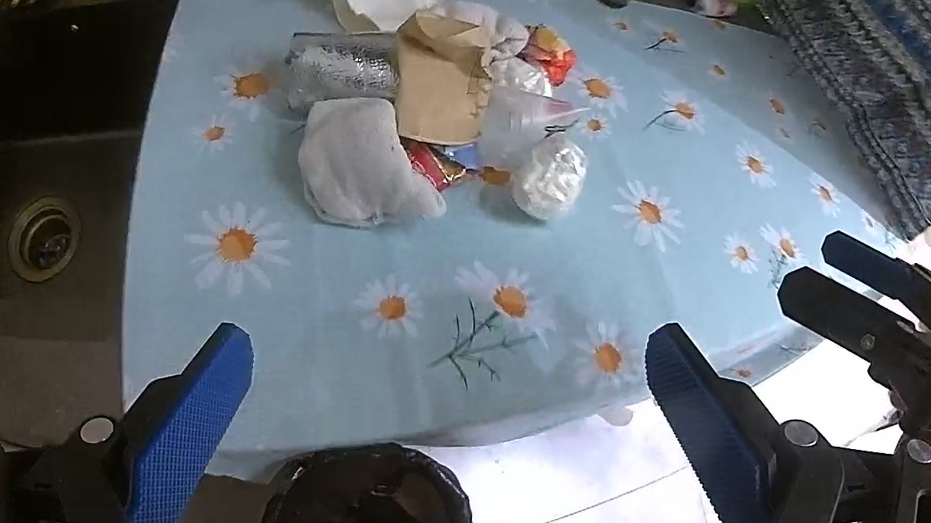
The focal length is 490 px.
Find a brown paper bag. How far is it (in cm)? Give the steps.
Location: (443, 91)
Edge pixels: (442, 144), (445, 16)
Span in pixels = √((445 − 442)² + (144 − 16)²) = 128 px
Actual span ≈ 8.5 cm
Distance = focal length × actual span / span in pixels = 490 × 8.5 / 128 = 32.5 cm
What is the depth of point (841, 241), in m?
0.198
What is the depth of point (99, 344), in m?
0.223
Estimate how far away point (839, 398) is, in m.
1.319
